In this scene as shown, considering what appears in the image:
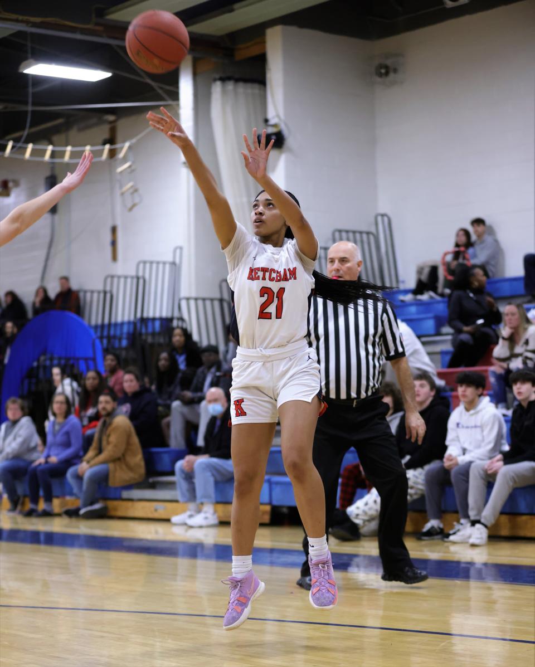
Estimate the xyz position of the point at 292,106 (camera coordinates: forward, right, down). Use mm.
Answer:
(12812, 328, -3007)

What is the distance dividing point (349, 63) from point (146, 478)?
6.49m

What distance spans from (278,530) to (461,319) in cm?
322

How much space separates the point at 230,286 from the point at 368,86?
1022 cm

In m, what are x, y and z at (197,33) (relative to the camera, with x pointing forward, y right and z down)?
(12.73, -0.93, -3.94)

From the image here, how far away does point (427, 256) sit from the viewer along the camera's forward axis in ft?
42.8

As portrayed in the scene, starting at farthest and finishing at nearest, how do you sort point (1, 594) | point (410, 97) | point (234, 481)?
point (410, 97) → point (1, 594) → point (234, 481)

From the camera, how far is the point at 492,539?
24.0 feet

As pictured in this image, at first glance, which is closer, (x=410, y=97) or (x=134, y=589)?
(x=134, y=589)

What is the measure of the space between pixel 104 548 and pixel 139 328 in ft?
23.4

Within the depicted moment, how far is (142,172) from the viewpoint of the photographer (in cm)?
1614

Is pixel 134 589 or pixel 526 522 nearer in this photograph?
pixel 134 589

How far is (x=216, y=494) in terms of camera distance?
364 inches

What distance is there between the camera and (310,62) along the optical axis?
13.0 meters

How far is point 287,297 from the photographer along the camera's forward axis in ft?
12.7

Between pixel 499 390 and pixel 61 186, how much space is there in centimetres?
555

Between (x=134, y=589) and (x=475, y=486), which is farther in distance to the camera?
(x=475, y=486)

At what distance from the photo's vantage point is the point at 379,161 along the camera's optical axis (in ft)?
45.0

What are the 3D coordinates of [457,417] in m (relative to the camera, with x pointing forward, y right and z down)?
(7.50, 1.47, 0.65)

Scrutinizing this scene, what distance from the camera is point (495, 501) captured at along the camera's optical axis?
6.93 metres

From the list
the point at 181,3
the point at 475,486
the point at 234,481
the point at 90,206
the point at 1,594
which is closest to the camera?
the point at 234,481

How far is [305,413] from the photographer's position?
150 inches

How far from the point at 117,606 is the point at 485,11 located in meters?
9.90
